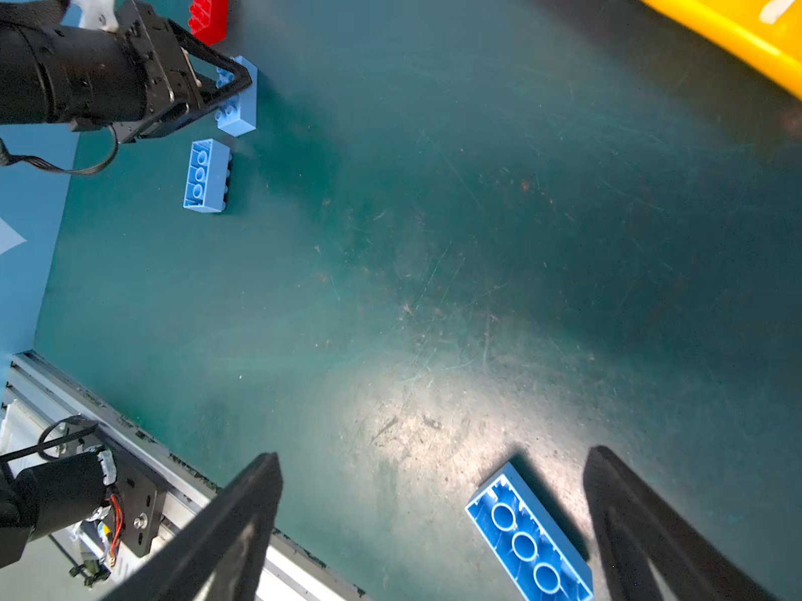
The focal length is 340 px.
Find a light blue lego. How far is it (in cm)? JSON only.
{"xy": [205, 189], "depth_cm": 32.6}
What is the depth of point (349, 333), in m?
0.268
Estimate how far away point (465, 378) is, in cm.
22.8
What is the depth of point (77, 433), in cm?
37.4
